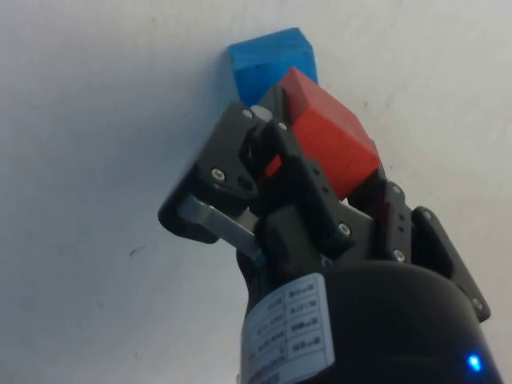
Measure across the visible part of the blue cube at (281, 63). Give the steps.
Physical size ~ 5.0 cm
Edge pixels: (234, 77), (314, 54)
Size in the image = sqrt((314 - 234)**2 + (77 - 54)**2) = 83 px
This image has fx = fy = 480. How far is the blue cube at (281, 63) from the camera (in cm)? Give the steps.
Depth = focal length * physical size / size in the image = 480 * 5.0 / 83 = 28.9 cm
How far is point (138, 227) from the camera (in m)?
0.41
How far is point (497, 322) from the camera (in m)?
0.54
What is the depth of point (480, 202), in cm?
44.2
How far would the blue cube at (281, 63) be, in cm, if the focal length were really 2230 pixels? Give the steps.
Depth = focal length * physical size / size in the image = 2230 * 5.0 / 83 = 134.3 cm
